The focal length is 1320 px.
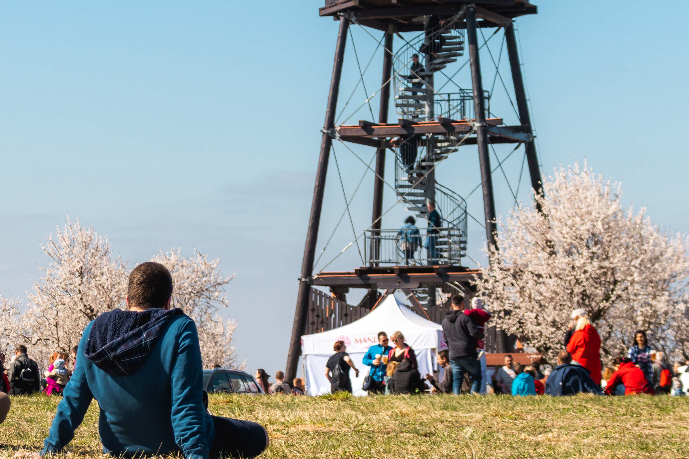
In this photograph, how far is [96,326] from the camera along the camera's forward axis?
25.3ft

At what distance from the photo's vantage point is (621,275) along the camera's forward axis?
155 feet

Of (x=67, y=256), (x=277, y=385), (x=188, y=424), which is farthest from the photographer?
(x=67, y=256)

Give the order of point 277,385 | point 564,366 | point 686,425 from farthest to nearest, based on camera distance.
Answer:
point 277,385 → point 564,366 → point 686,425

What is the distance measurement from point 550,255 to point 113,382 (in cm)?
4080

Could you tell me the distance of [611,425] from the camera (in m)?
13.4

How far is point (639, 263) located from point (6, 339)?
37.3 m

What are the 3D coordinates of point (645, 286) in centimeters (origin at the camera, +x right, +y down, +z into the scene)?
(1076, 200, 4867)

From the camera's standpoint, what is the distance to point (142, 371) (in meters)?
7.62

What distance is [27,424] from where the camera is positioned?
13024 millimetres

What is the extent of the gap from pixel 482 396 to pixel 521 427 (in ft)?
16.7

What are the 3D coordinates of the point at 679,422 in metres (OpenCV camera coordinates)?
(3.38, 1.95, 13.87)

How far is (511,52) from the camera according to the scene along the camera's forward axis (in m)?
39.8

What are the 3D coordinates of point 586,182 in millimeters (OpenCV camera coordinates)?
(8873, -1743, 49539)

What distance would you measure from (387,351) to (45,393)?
749 centimetres

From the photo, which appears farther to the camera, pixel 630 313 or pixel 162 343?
pixel 630 313

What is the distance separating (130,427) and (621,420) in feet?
24.5

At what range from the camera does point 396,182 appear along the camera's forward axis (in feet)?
130

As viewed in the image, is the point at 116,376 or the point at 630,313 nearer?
the point at 116,376

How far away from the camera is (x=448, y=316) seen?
72.3ft

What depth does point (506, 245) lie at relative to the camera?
48115mm

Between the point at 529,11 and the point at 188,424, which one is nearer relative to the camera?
the point at 188,424

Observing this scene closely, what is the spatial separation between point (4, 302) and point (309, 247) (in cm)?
4022
